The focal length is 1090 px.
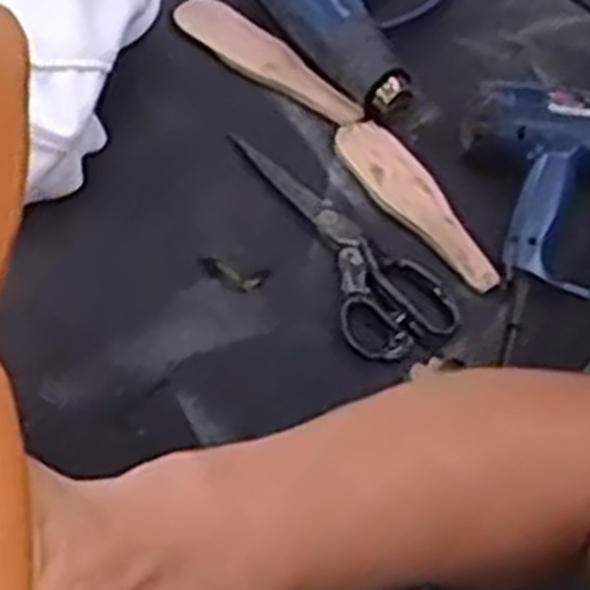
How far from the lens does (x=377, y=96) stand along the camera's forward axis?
99.0 cm

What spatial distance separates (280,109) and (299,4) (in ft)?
0.36

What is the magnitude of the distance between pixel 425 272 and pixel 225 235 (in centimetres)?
17.0

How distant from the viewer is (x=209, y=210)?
929 mm

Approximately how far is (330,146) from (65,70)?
0.25m

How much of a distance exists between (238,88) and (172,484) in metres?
0.74

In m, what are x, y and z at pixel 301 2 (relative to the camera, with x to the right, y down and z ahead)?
(0.006, -0.277, 1.045)

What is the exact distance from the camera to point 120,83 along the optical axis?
3.229ft

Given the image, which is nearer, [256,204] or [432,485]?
[432,485]

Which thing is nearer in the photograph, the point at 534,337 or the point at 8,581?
the point at 8,581

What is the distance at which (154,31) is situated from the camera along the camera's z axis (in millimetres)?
1065

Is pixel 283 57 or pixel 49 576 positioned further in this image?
pixel 283 57

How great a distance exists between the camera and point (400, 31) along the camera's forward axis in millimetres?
1048

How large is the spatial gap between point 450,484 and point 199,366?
484 mm

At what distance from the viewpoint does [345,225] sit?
2.996ft

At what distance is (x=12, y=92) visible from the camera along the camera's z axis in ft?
1.38

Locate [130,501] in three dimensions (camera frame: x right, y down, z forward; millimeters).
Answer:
(-49, 62, 322)

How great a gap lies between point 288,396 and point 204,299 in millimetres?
115

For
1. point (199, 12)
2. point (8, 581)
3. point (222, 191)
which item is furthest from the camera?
point (199, 12)

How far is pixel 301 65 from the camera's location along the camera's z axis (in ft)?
3.39

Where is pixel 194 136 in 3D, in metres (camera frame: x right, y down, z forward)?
(-0.090, -0.142, 0.980)

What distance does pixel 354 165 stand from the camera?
38.38 inches

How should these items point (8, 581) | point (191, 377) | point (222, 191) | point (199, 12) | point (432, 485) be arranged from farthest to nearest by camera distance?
1. point (199, 12)
2. point (222, 191)
3. point (191, 377)
4. point (432, 485)
5. point (8, 581)
